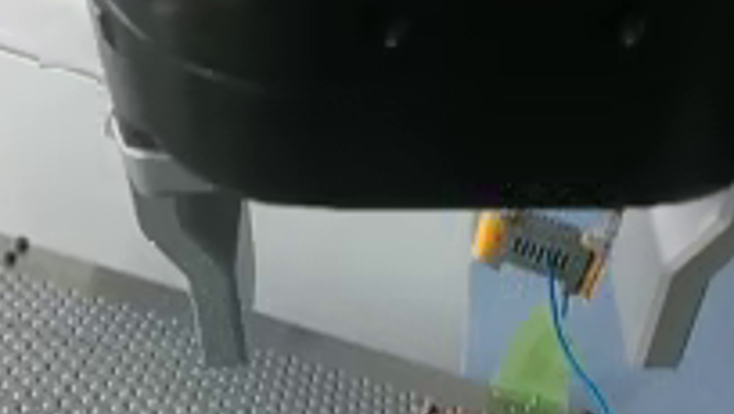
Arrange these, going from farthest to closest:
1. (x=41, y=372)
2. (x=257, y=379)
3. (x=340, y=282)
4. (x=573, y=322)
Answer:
(x=340, y=282) > (x=573, y=322) > (x=257, y=379) > (x=41, y=372)

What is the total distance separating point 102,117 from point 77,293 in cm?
51.8

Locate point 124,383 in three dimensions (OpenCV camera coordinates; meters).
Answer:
(-0.169, 0.122, 0.749)

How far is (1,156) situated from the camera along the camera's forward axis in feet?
4.43

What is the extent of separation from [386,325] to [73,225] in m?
0.42

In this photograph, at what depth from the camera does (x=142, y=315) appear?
0.85m

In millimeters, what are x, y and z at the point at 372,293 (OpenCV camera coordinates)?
(7, 110, 1388)

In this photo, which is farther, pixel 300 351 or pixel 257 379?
pixel 300 351

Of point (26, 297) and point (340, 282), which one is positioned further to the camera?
point (340, 282)

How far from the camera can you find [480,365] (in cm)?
101.5

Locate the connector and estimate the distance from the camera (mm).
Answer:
(548, 243), 528 mm

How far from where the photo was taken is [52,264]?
2.902ft

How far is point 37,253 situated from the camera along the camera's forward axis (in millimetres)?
895

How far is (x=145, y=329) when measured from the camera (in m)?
0.83

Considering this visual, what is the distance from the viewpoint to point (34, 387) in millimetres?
712

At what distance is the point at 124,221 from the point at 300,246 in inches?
8.74

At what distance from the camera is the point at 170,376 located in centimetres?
77.6

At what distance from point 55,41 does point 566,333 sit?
2.332 feet
